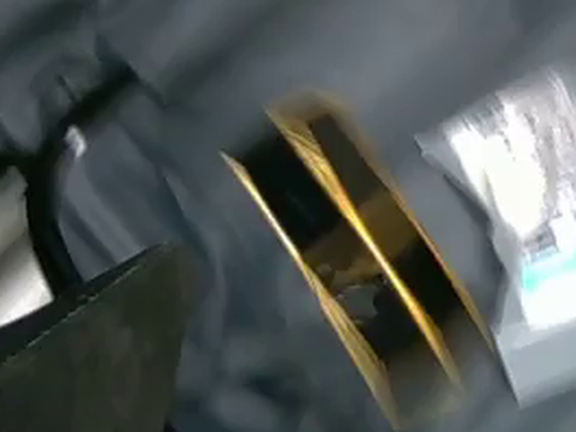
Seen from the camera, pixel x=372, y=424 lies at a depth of 44 cm.
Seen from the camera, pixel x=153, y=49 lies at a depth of 51 cm.
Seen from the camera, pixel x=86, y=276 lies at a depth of 49 cm.
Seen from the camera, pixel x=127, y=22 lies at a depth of 53 cm.
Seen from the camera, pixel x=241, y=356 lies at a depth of 48 cm.
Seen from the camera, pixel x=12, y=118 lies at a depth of 55 cm.
